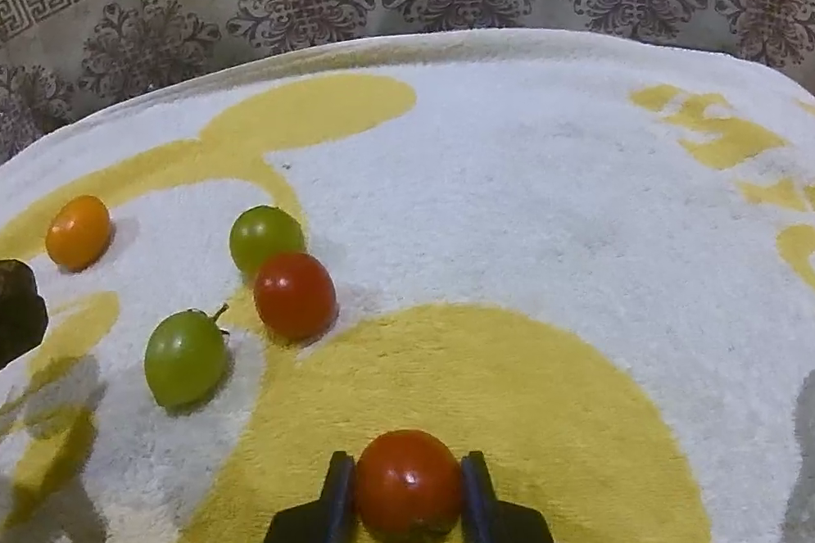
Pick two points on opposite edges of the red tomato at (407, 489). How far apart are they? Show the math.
Real span ≈ 2.7 cm
Opposite edges: (407, 429), (407, 542)
Span in the image = 542 − 429 = 113 px
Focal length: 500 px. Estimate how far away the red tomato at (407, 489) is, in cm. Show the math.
Distance from the camera = focal length × real span / span in the image = 500 × 2.7 / 113 = 11.9 cm
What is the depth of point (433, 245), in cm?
19.1
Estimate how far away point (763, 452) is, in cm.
11.0
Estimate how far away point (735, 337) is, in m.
0.137
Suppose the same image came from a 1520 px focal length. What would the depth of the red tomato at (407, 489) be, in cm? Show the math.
Distance from the camera = focal length × real span / span in the image = 1520 × 2.7 / 113 = 36.3 cm
